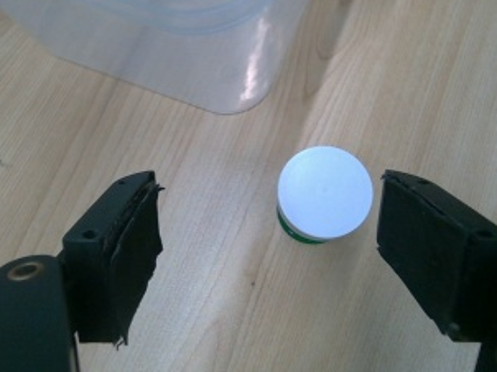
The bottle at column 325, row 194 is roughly 4cm across.
